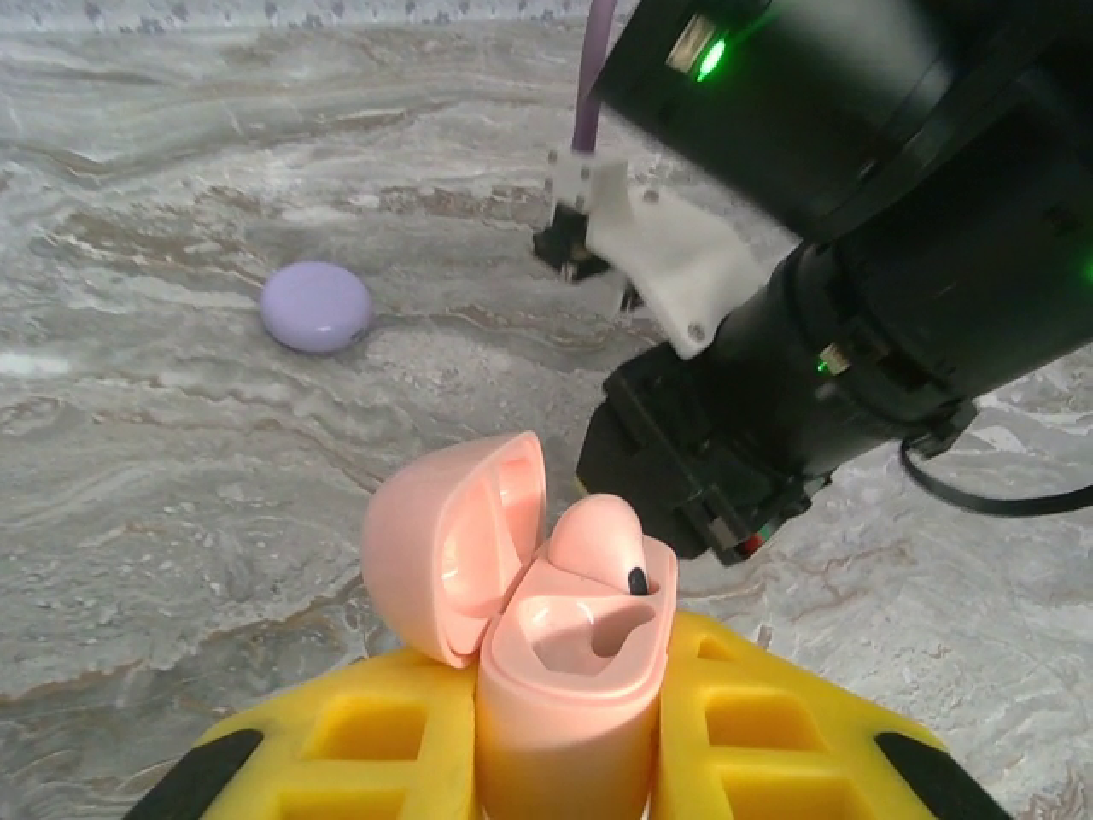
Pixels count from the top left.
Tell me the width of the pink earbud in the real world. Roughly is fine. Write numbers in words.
Twelve millimetres.
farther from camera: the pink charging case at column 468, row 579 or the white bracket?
The white bracket.
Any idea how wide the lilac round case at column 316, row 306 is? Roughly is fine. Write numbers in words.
Forty-eight millimetres.
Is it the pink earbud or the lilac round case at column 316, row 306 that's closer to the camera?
The pink earbud.
